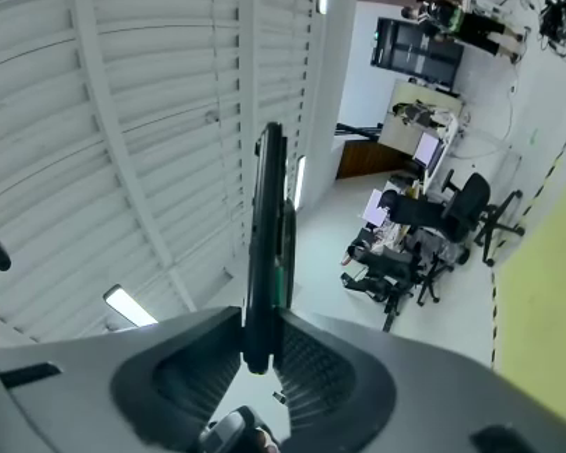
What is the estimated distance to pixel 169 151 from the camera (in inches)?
68.31

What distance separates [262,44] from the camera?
194.1cm

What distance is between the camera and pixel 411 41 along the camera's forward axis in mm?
5150

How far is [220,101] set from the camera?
1.921 meters

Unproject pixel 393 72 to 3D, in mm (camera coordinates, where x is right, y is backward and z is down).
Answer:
(4063, -6022, -5307)

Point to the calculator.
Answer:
[263,225]

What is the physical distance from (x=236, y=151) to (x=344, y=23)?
2.813m

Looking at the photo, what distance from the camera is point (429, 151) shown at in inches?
81.24

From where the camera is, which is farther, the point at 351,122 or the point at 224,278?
the point at 351,122

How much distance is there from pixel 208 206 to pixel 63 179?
1.694 m

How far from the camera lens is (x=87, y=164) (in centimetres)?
114.3

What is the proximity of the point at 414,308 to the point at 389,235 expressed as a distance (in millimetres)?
1092

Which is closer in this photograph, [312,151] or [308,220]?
[312,151]

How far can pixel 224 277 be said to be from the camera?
3.799 m

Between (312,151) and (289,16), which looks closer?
(289,16)

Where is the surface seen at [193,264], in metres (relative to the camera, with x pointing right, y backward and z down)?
(-1.294, -2.902, 0.580)

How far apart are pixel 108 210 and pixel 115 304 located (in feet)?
2.734

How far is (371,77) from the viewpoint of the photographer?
6.265m
